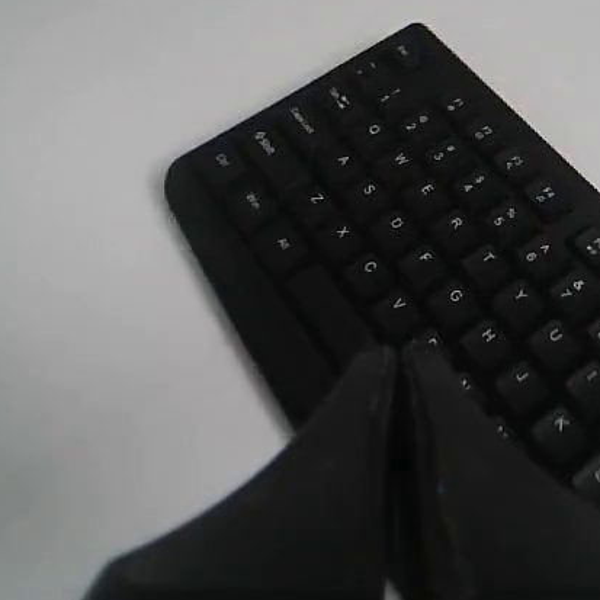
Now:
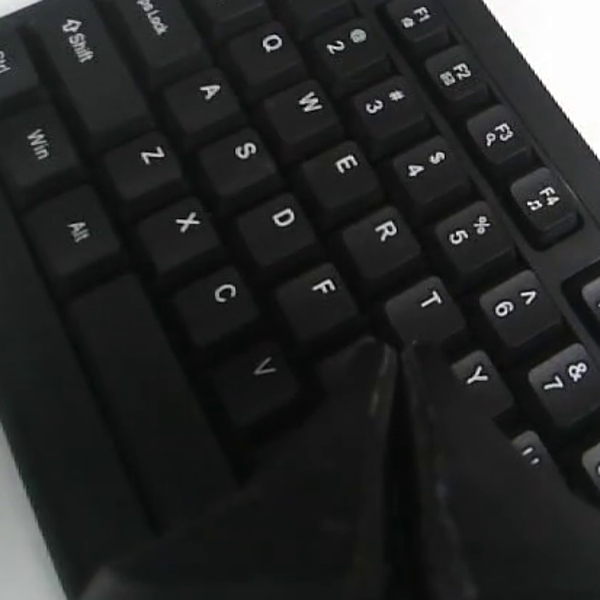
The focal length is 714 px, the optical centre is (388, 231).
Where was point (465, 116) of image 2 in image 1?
[493, 154]
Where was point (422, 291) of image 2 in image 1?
[482, 252]
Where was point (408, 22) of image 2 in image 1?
[451, 107]
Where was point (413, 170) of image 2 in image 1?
[467, 188]
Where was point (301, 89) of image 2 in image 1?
[395, 152]
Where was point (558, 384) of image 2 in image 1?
[570, 293]
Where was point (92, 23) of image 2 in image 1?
[271, 132]
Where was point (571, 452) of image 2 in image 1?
[581, 328]
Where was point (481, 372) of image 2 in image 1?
[524, 292]
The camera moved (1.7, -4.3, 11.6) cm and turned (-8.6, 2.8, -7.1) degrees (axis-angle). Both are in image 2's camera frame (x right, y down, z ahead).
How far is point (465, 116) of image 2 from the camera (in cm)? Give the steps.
In image 1: (493, 154)
Lens distortion: small
With the camera's turn undone = (493, 154) rotated by (8.6, -2.8, 7.1) degrees = (476, 56)
Disparity in y = 56 - 116 = -60 px
Pixels from centre = 56 - 231 = -175 px
Depth = (focal length × move down - pixels from centre × move ahead) / disparity = (714 × (-4.3) - (-175) × 11.6) / (-60) = (-3070.2 - (-2030)) / (-60) = -1040.2 / (-60) = 17.3 cm
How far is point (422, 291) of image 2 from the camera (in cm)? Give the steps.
In image 1: (482, 252)
Lens distortion: small
With the camera's turn undone = (482, 252) rotated by (8.6, -2.8, 7.1) degrees = (450, 154)
Disparity in y = 154 - 291 = -137 px
Pixels from centre = 154 - 231 = -77 px
Depth = (focal length × move down - pixels from centre × move ahead) / disparity = (714 × (-4.3) - (-77) × 11.6) / (-137) = (-3070.2 - (-893.2)) / (-137) = -2177 / (-137) = 15.9 cm
